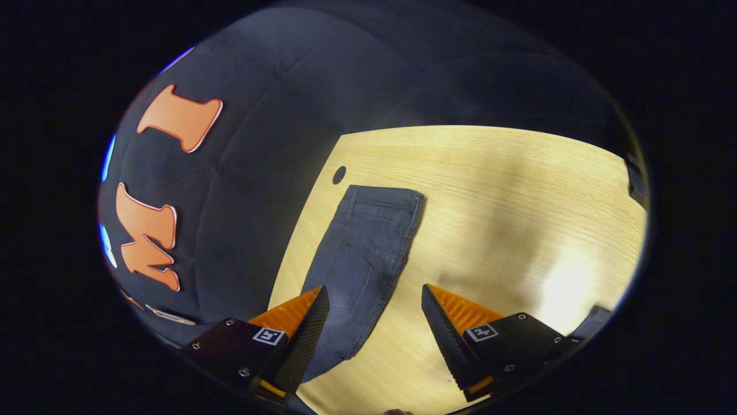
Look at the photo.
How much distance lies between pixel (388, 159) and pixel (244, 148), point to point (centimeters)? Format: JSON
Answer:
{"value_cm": 38.5}
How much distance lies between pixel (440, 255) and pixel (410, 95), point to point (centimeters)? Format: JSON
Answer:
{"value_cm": 56.2}
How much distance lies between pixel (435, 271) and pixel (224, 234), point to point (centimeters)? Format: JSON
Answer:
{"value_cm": 54.6}
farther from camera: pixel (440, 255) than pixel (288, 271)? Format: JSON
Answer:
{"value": false}
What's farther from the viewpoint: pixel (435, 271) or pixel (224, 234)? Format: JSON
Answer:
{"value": "pixel (224, 234)"}
